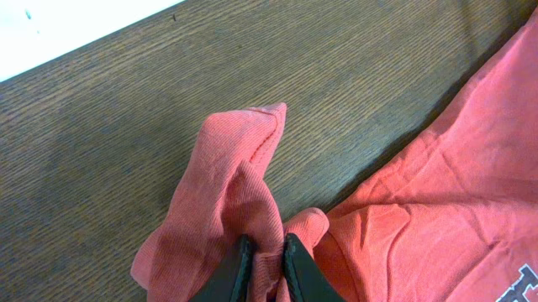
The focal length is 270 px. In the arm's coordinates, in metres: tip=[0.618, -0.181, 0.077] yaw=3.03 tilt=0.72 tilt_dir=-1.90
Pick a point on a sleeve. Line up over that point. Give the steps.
Sleeve: at (227, 201)
Going straight down, the gripper lands at: (267, 247)
Gap right in the picture ≈ -0.014 m
Gap up in the picture ≈ 0.016 m
Picture right, in the arm's axes = (cos(yaw), sin(yaw)) = (cos(3.03), sin(3.03)) = (-0.994, 0.111)
Picture up, in the arm's axes = (-sin(yaw), cos(yaw)) = (-0.111, -0.994)
Move = gap right × picture right + gap up × picture up = -0.014 × (-0.994, 0.111) + 0.016 × (-0.111, -0.994) = (0.012, -0.017) m
Target = tip + move = (0.618, -0.181) + (0.012, -0.017) = (0.630, -0.198) m
Distance to move = √(0.012² + (-0.017)²) = 0.021 m
Lined up already (within 0.02 m)? 0.021 ≥ 0.02, so no
